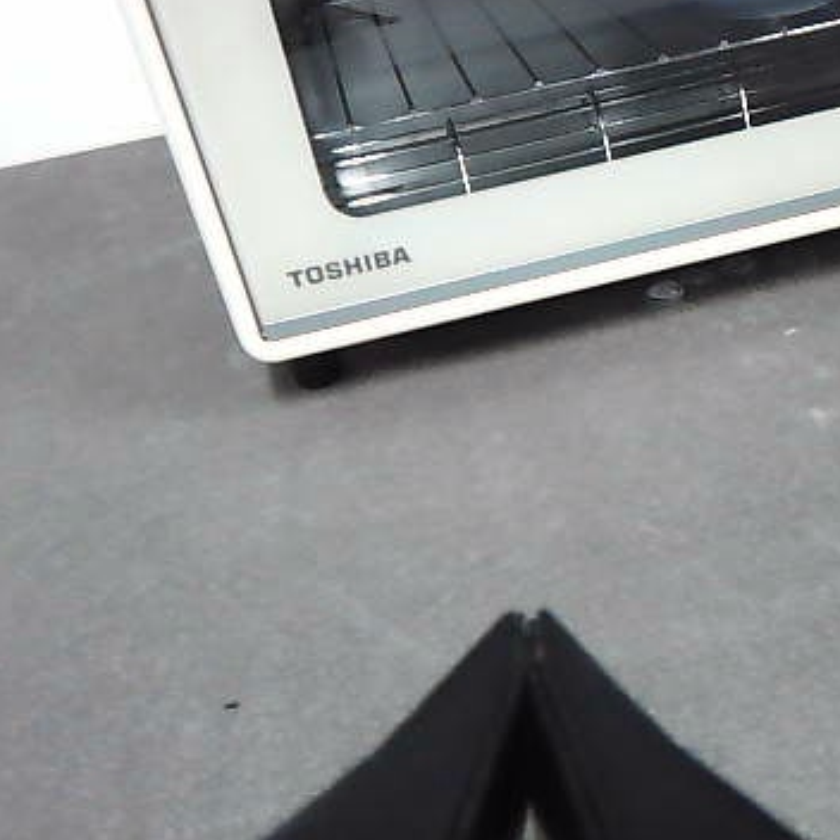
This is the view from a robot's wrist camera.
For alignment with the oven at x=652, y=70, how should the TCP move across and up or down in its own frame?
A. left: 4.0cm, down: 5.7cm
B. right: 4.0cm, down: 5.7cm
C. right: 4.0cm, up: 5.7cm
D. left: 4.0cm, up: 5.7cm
C. right: 4.0cm, up: 5.7cm
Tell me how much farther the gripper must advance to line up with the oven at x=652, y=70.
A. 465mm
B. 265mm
B. 265mm
